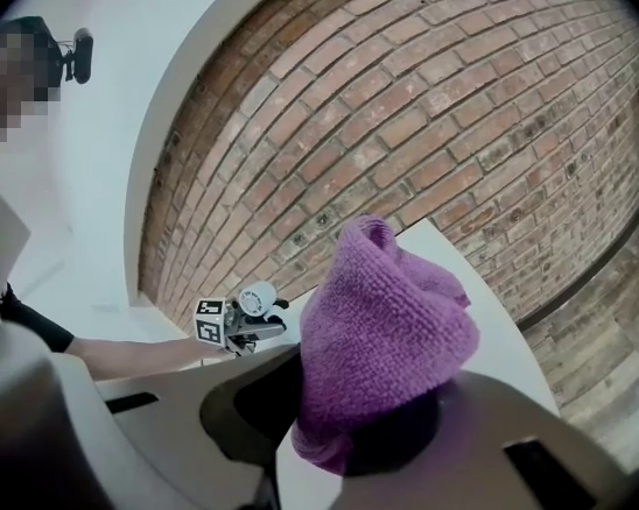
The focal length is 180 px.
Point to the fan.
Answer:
(255, 299)

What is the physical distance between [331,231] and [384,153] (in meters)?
0.23

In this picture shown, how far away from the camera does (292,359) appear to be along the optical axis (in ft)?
0.27

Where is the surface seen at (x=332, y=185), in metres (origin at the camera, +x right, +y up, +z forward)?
(0.032, 0.167, 0.408)

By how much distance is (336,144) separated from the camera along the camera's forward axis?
0.36 metres

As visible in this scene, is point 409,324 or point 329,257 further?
point 329,257

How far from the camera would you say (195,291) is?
76.0cm

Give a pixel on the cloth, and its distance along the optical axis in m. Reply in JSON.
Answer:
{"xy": [380, 330], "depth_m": 0.064}

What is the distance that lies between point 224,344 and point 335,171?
17.51 inches

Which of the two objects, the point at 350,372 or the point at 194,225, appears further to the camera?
the point at 194,225

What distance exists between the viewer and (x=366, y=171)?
0.38 m

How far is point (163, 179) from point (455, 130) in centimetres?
88.5

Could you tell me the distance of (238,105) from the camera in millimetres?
346

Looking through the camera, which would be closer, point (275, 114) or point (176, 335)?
point (275, 114)

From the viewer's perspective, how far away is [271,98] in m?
0.33

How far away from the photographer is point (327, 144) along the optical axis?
0.36m

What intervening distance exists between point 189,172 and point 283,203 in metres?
0.34

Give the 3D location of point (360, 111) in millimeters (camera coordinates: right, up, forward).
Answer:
(89, 311, 315)

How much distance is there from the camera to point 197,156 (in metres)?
0.43
